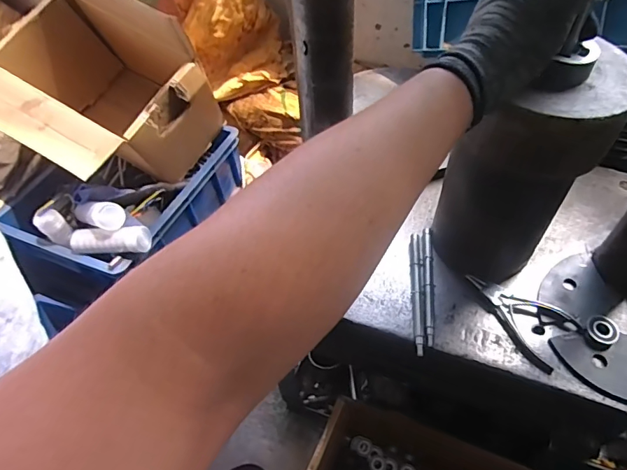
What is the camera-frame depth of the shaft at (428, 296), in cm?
54.0
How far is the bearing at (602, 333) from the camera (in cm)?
50.1
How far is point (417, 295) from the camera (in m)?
0.529
